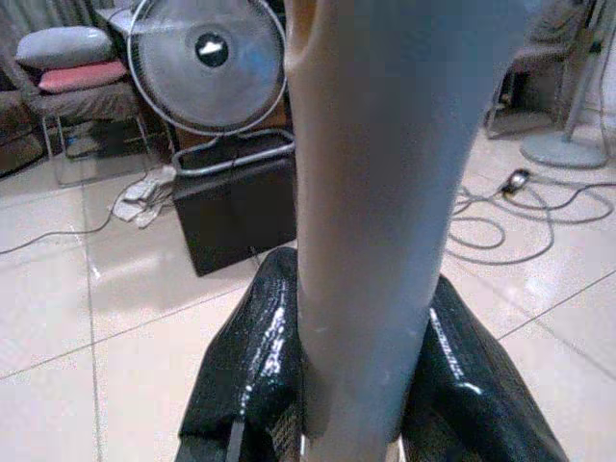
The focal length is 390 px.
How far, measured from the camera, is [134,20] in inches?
39.11

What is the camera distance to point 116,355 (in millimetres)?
977

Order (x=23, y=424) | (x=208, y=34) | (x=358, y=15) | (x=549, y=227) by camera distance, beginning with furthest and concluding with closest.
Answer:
(x=549, y=227) > (x=208, y=34) > (x=23, y=424) > (x=358, y=15)

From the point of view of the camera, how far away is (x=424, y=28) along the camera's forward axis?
0.044m

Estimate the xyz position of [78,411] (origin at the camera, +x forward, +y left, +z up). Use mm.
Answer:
(868, 521, -400)

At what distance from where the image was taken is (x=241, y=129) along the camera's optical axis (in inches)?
43.78

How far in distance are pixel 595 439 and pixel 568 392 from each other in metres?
0.096

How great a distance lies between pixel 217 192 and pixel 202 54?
1.207ft

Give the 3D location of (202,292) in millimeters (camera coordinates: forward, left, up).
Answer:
(1137, 316, -174)

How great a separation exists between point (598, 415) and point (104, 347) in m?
1.141

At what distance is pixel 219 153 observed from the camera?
3.918ft

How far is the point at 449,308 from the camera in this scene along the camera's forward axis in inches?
2.56

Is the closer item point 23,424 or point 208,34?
point 23,424

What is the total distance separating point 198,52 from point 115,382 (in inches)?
33.64

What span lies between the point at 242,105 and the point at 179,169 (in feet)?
0.841

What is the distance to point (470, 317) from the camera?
6.5cm

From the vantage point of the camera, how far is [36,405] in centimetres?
88.4

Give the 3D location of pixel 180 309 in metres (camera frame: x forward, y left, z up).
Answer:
(1.085, 0.364, -0.214)

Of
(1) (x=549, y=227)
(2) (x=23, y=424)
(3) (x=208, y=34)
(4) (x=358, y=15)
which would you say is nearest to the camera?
(4) (x=358, y=15)

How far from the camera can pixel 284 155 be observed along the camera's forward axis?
118.0 cm

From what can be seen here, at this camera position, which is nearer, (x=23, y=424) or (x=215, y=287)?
(x=23, y=424)

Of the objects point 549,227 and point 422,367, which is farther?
point 549,227

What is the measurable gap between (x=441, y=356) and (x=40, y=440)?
105.7 cm
